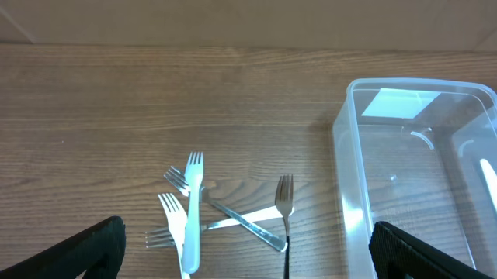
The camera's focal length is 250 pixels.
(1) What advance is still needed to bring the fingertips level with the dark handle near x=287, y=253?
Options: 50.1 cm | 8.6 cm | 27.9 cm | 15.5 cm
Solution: 15.5 cm
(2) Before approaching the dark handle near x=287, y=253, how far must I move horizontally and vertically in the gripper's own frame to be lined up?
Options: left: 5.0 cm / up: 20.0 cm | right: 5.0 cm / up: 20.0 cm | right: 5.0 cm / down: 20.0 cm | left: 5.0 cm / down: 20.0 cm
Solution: right: 5.0 cm / down: 20.0 cm
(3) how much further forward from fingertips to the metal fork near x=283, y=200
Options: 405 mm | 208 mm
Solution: 208 mm
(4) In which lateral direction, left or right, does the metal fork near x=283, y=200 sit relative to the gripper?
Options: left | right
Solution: right
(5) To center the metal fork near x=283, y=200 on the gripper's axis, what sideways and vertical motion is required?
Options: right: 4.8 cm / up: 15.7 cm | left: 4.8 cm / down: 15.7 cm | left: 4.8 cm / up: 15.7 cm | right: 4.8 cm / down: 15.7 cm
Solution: right: 4.8 cm / down: 15.7 cm
